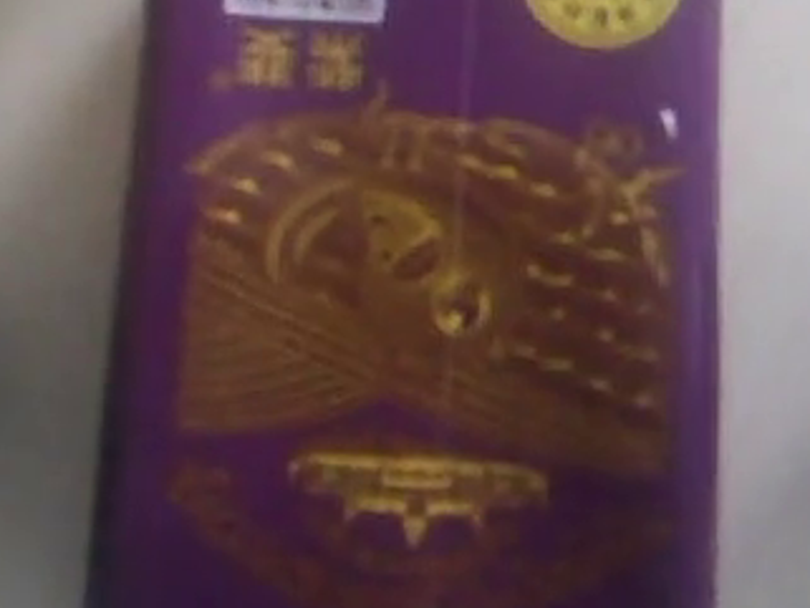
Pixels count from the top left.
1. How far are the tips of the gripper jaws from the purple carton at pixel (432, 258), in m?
approx. 0.032 m
